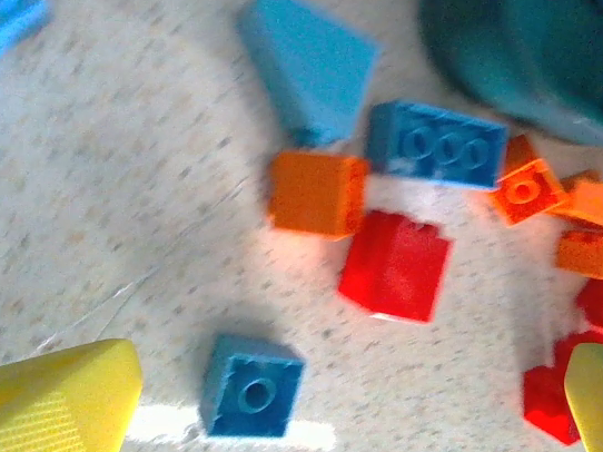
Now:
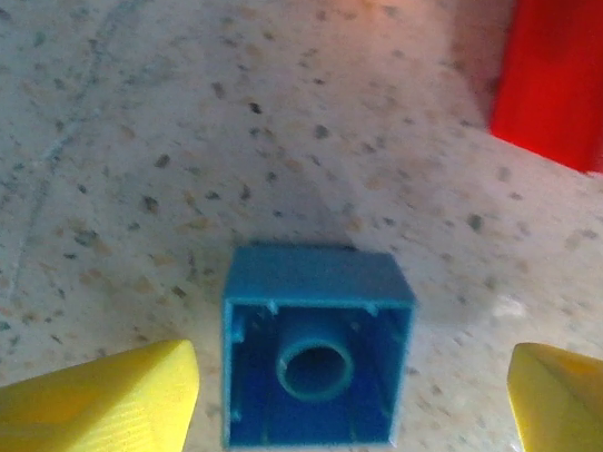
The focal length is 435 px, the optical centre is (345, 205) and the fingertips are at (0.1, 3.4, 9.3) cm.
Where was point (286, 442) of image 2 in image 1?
[238, 434]
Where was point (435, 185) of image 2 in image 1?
[312, 314]
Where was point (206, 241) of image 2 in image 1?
[200, 333]
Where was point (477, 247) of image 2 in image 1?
[327, 346]
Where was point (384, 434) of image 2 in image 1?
[282, 432]
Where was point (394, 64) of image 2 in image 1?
[302, 259]
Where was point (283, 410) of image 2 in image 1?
[238, 417]
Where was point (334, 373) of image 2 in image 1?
[263, 398]
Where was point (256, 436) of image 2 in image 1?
[225, 430]
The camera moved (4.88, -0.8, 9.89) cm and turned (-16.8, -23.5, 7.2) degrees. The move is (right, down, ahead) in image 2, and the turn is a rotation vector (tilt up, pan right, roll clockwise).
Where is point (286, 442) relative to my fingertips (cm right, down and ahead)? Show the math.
In image 1: (238, 434)
Lens distortion: small
With the camera's turn undone = (238, 434) rotated by (16.8, 23.5, -7.2) degrees = (441, 287)
Shift in x = 441 - 286 = 155 px
Pixels from centre = 441 - 345 = 96 px
Depth = (focal length * move right - pixels from centre * move ahead) / shift = (435 * 4.88 - 96 * 9.89) / 155 = (2122.8 - 949.44) / 155 = 1173.36 / 155 = 7.6 cm
Right of the camera = (x - centre x) * depth / focal length = (286 - 345) * 7.6 / 435 = -1.0 cm
Down from the camera = (y - centre y) * depth / focal length = (442 - 205) * 7.6 / 435 = 4.1 cm
From the fingertips = (right, down, depth) - fingertips = (-1.0, 4.1, 7.6) - (0.1, 3.4, 9.3) = (-1.1, 0.7, -1.7) cm
Would the fingertips close on that exact spot? yes
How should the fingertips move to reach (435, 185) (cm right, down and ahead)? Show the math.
In image 1: (312, 314)
Lens distortion: small
With the camera's turn undone = (312, 314) rotated by (16.8, 23.5, -7.2) degrees = (502, 177)
Shift in x = 502 - 435 = 67 px
Pixels from centre = 502 - 345 = 157 px
Depth = (focal length * move right - pixels from centre * move ahead) / shift = (435 * 4.88 - 157 * 9.89) / 67 = (2122.8 - 1552.73) / 67 = 570.07 / 67 = 8.5 cm
Right of the camera = (x - centre x) * depth / focal length = (435 - 345) * 8.5 / 435 = 1.8 cm
Down from the camera = (y - centre y) * depth / focal length = (185 - 205) * 8.5 / 435 = -0.4 cm
From the fingertips = (right, down, depth) - fingertips = (1.8, -0.4, 8.5) - (0.1, 3.4, 9.3) = (1.7, -3.8, -0.8) cm
Would the fingertips close on that exact spot? no
